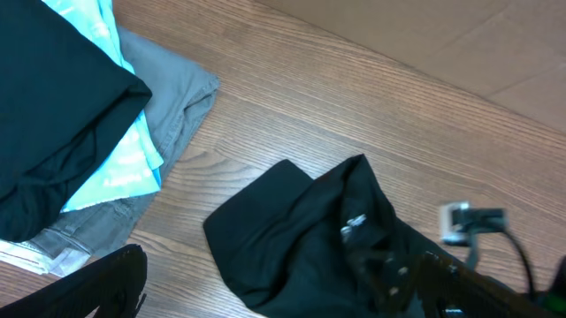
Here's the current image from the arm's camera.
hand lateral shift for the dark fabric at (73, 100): Left 0.185 m.
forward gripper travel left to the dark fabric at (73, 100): 0.176 m.
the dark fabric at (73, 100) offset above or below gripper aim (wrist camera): Up 0.009 m.
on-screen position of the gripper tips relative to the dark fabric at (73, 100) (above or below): Below.
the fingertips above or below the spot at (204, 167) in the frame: Below.
